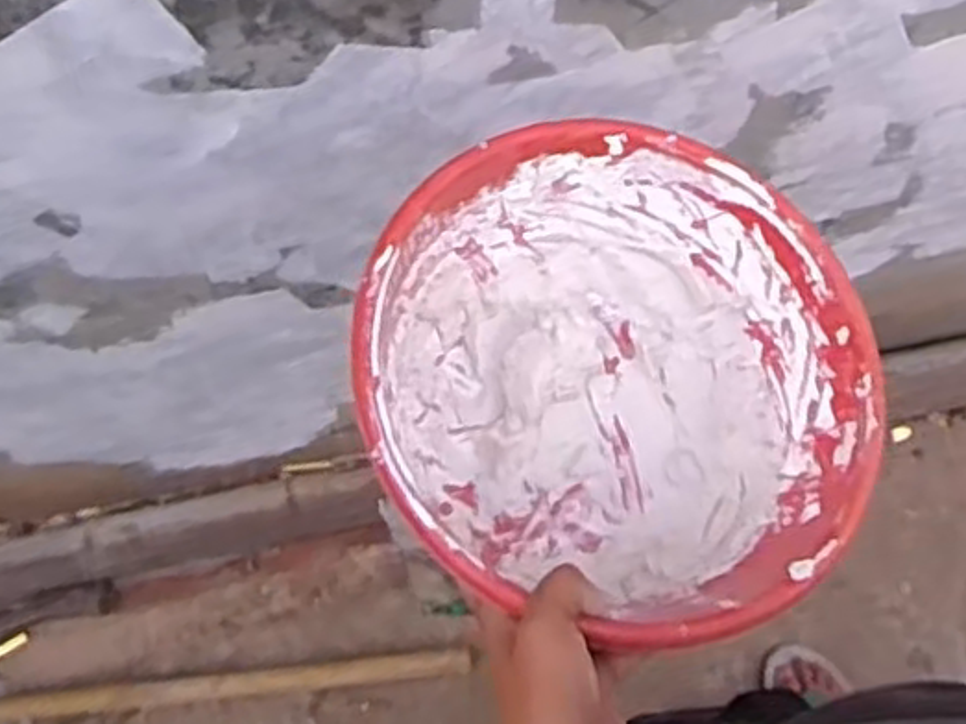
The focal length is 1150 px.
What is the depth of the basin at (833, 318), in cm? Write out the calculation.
Edges: (349, 379), (885, 379)
Physical size ≈ 27.6 cm
Size in the image = 885 - 349 = 536 px
Depth = focal length · physical size / size in the image = 1150 · 27.6 / 536 = 59.2 cm
